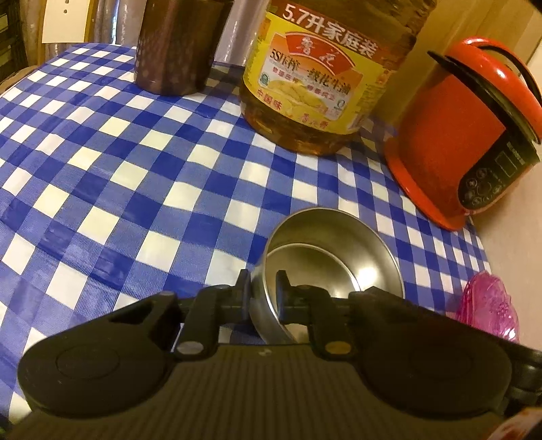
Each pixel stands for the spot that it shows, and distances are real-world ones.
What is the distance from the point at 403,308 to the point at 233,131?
0.847 ft

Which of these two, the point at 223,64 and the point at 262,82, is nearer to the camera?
the point at 262,82

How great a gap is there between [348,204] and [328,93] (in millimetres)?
123

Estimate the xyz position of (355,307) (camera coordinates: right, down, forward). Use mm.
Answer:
(36, 37, 90)

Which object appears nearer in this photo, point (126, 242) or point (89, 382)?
point (89, 382)

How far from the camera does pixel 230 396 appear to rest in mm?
44

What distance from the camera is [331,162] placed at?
1.008 ft

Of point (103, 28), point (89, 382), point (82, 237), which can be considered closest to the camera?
point (89, 382)

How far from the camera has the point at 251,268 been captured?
189 millimetres

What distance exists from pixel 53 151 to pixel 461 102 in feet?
1.508

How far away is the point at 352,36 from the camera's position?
17.3 cm

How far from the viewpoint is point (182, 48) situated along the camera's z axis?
24.9 cm

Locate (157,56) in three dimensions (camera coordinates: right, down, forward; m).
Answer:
(-0.134, -0.197, 0.250)

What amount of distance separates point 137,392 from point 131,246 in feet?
0.486

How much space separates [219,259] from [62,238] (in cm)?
12.8

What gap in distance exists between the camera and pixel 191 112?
0.282 metres

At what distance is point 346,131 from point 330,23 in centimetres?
13.0

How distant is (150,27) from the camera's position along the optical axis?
222 millimetres

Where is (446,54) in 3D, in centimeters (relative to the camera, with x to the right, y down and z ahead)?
(25.8, -22.6, 23.1)

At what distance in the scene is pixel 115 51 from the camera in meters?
0.322

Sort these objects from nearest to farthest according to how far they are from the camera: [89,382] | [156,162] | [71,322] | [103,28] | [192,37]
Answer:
[89,382] < [71,322] < [156,162] < [192,37] < [103,28]

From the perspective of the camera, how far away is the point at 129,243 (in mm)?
170

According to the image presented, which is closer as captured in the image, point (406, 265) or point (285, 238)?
point (285, 238)
